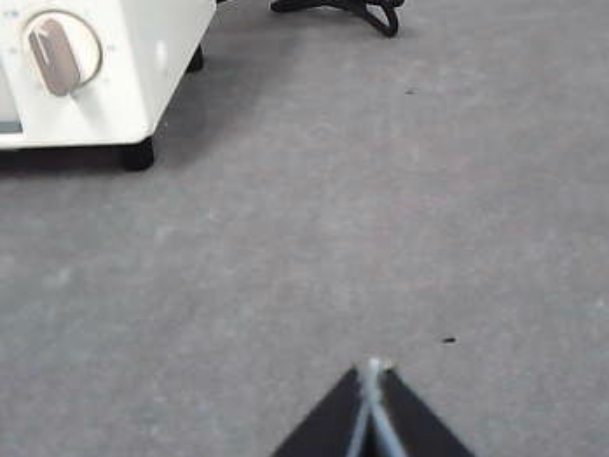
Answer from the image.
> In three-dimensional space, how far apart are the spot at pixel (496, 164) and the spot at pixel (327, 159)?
They're about 3.7 inches apart.
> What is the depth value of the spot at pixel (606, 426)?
Depth: 10.4 inches.
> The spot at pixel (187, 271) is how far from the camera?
It's roughly 14.4 inches from the lens.
